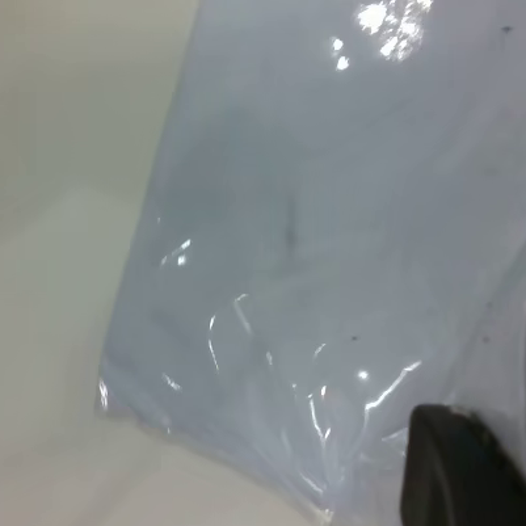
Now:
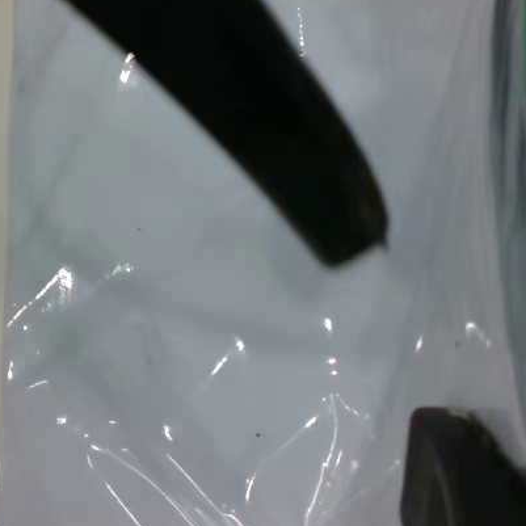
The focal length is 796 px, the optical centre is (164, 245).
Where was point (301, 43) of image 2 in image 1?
out of view
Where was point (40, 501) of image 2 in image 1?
[152, 349]
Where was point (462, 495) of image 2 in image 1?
on the gripper
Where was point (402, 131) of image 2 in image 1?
out of view
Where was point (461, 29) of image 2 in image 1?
out of view
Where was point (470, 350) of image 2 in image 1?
out of view
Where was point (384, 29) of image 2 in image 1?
out of view
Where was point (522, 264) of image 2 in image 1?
out of view
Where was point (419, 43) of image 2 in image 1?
out of view
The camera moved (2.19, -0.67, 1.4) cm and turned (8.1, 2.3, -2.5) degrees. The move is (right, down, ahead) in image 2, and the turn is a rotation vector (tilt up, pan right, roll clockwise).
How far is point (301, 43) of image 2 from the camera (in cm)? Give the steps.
Same point in image 1: out of view, so can't triangulate
Depth by eye ~ 25.7 cm
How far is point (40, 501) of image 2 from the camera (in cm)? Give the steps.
Same point in image 1: (152, 349)
Lens distortion: small
With the camera's turn undone = (152, 349) rotated by (-8.1, -2.3, 2.5) degrees = (112, 465)
Parallax in x = 112 - 40 = 72 px
Pixels from centre = 112 - 164 = -52 px
Depth = (focal length * move right - pixels from centre * move ahead) / parallax = (796 * 2.19 - (-52) * 1.4) / 72 = (1743.24 - (-72.8)) / 72 = 1816.04 / 72 = 25.2 cm
